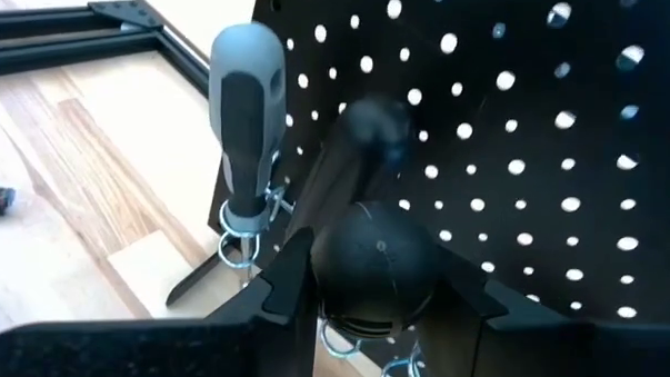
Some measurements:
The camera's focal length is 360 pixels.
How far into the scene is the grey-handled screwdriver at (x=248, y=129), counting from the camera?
130 mm

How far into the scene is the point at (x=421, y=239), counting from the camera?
82 mm

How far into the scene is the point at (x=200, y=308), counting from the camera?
275 mm

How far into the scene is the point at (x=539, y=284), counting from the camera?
163 mm

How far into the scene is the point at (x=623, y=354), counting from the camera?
35 mm

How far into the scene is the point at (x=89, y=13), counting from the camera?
421 mm

